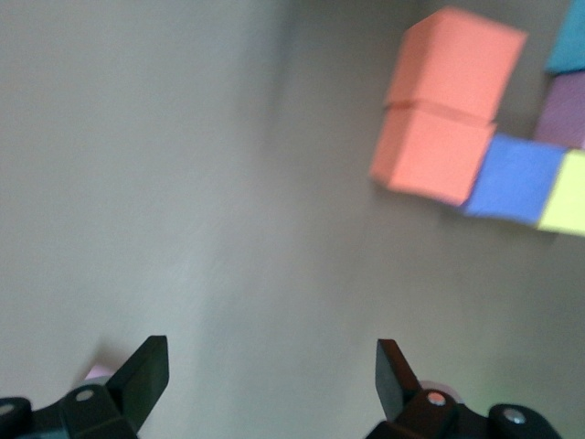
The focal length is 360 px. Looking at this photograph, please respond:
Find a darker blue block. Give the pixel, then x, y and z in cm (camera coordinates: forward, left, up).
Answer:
[512,178], at (26.7, -16.5, 3.4)

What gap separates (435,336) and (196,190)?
28.3cm

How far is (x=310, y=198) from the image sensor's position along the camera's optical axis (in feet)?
1.042

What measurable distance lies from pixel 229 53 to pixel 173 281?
205 millimetres

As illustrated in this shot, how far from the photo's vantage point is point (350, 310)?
13.97 inches

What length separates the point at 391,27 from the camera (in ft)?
0.926

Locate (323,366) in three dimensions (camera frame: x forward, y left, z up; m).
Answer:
(0.372, -0.029, -0.150)

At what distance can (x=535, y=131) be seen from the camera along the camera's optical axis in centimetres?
31.5

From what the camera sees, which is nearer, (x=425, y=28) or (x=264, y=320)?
(x=425, y=28)

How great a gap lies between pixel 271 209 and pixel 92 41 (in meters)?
0.190

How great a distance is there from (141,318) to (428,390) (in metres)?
0.300

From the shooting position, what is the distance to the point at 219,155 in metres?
0.300

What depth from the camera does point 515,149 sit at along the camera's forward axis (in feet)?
0.852

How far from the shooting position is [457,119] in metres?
0.248

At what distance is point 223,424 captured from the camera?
0.385 metres

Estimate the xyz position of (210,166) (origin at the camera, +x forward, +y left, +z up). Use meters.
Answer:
(0.302, 0.072, 0.048)

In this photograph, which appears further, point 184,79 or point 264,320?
point 264,320

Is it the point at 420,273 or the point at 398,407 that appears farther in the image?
the point at 420,273
